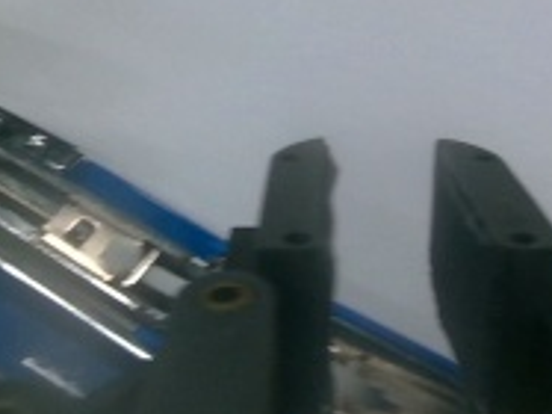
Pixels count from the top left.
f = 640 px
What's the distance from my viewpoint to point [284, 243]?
8.0 centimeters

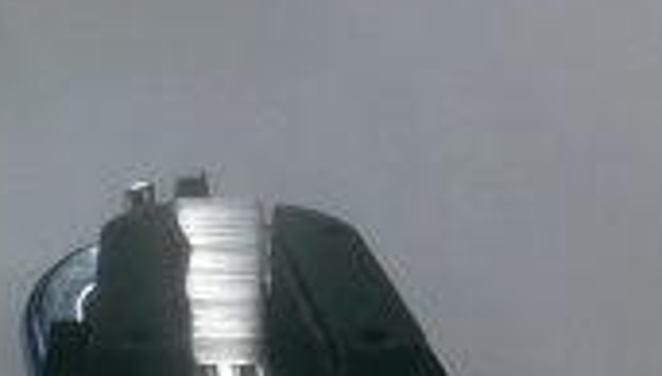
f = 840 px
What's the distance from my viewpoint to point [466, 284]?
18.7 centimeters

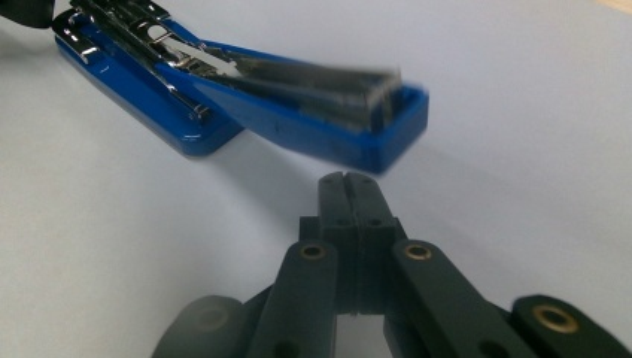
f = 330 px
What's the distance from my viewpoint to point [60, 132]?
15.3 centimeters

